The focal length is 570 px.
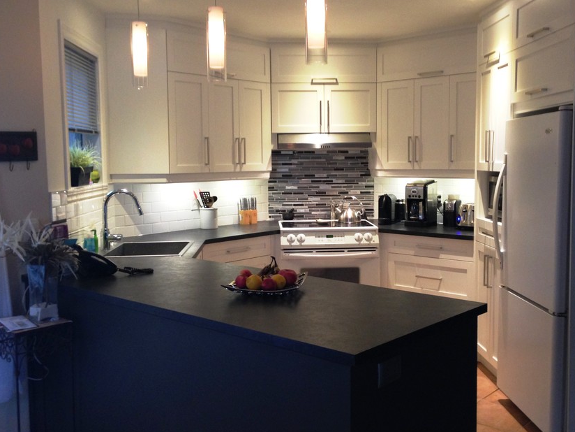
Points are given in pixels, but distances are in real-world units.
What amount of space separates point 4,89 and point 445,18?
3.03 m

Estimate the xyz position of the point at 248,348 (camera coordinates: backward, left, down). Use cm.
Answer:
(-198, 13, 45)

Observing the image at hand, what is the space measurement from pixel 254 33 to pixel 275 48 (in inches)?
11.7

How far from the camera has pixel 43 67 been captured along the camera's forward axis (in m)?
3.02

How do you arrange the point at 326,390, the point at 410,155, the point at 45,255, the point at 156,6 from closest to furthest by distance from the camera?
the point at 326,390 < the point at 45,255 < the point at 156,6 < the point at 410,155

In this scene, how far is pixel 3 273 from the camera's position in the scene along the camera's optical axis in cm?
283

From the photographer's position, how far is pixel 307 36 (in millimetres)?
2119

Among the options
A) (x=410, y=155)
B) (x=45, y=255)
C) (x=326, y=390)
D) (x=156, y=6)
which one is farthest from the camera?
(x=410, y=155)

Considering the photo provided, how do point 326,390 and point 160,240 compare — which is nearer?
point 326,390

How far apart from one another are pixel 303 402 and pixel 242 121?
10.8 feet

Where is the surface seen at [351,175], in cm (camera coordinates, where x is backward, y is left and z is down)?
(-544, -61, -39)

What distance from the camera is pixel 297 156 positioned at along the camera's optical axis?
542 cm

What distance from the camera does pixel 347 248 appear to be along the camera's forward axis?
4722 mm

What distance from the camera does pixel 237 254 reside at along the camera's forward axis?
15.1 feet

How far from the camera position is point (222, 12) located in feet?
7.87

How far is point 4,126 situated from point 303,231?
2.48 meters

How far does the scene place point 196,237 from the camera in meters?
4.43

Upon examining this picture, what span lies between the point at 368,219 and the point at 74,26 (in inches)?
118

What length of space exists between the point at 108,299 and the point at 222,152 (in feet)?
7.82

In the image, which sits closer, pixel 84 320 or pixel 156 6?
pixel 84 320

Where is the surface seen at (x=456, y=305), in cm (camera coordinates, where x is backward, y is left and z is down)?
(-218, -64, 34)

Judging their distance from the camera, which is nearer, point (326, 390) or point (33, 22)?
point (326, 390)

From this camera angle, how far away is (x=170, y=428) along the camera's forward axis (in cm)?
227
